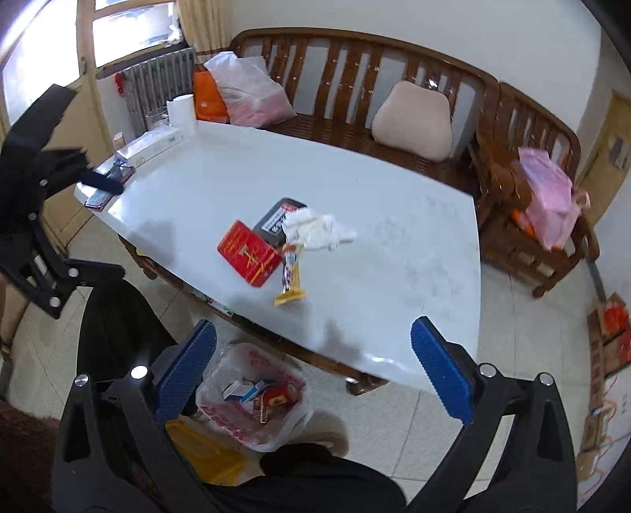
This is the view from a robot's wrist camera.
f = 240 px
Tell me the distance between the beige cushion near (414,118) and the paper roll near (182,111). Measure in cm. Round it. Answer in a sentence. Taking depth into account, the beige cushion near (414,118) and the paper roll near (182,111) are 101 cm apart.
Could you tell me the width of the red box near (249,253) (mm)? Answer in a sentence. The real width of the red box near (249,253) is roughly 56 mm.
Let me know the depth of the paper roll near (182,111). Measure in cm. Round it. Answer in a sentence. Looking through the camera, the paper roll near (182,111) is about 55 cm away.
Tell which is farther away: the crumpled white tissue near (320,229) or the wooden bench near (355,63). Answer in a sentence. As for the crumpled white tissue near (320,229) and the wooden bench near (355,63), the farther away is the wooden bench.
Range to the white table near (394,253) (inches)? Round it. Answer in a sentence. The camera is separated from the white table near (394,253) by 15 in.
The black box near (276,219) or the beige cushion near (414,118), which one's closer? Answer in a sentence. Comparing the beige cushion near (414,118) and the black box near (276,219), the smaller distance from the camera belongs to the black box.
